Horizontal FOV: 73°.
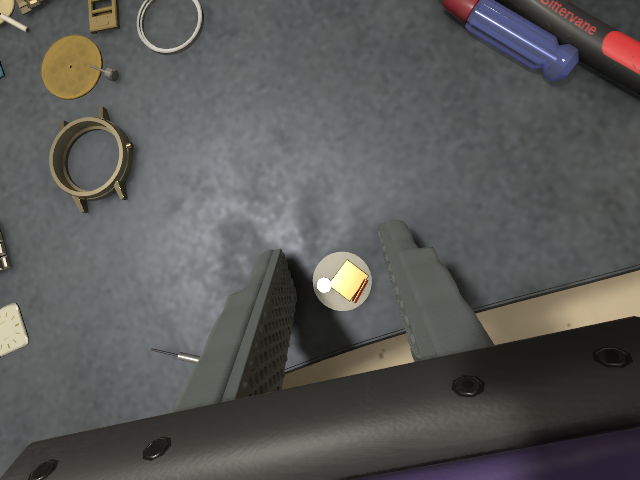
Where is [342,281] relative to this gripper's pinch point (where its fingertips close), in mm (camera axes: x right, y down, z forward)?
(3, 9, 1)

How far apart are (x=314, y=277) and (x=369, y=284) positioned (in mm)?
24

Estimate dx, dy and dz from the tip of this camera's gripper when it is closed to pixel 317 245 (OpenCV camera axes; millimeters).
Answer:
(-8, -7, 8)

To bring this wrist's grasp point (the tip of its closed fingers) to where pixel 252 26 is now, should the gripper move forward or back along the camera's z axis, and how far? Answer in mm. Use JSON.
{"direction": "forward", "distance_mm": 21}

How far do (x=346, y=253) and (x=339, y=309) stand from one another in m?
0.02

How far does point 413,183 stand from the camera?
189 millimetres

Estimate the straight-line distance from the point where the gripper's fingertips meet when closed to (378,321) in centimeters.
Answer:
3.2

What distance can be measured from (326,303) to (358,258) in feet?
0.08

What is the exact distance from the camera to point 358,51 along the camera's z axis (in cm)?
19.8

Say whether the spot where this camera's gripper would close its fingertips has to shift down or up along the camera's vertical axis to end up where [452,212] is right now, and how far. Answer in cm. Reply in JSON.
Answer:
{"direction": "up", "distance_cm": 2.1}

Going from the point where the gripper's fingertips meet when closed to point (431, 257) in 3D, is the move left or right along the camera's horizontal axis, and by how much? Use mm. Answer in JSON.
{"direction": "right", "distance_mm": 28}

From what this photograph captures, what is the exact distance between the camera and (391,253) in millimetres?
147

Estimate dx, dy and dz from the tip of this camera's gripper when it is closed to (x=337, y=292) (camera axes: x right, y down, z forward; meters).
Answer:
(0.001, 0.014, 0.002)

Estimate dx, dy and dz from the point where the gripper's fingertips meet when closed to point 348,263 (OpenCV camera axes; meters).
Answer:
(0.006, 0.001, 0.002)

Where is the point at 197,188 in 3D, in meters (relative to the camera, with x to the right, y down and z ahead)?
(-0.058, -0.024, 0.203)

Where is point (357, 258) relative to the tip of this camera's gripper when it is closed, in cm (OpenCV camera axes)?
(0.9, -0.1, 0.2)

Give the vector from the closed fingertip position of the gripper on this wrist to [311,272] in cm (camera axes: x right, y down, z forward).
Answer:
(-1.1, 0.5, 0.7)

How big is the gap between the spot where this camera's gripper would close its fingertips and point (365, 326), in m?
0.03

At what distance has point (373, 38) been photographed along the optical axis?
0.20 metres

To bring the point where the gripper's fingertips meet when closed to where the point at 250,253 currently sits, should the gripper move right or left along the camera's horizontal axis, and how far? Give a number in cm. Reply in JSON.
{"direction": "left", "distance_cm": 3.9}
